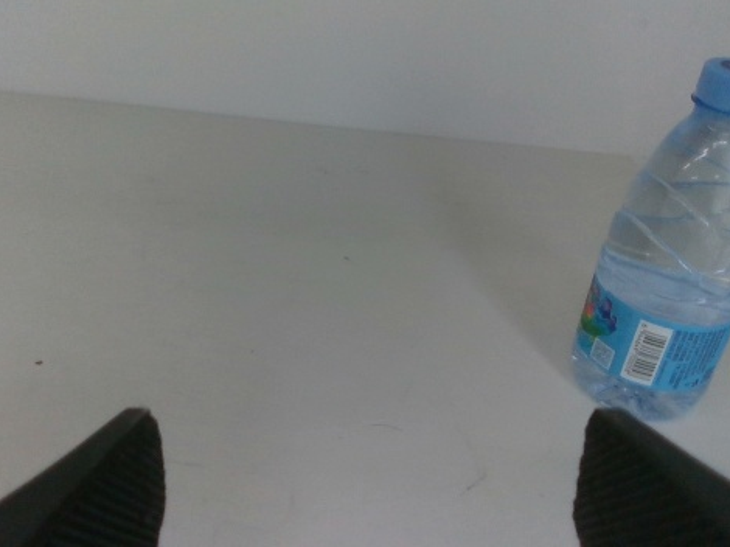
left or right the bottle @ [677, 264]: Right
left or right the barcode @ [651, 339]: Right
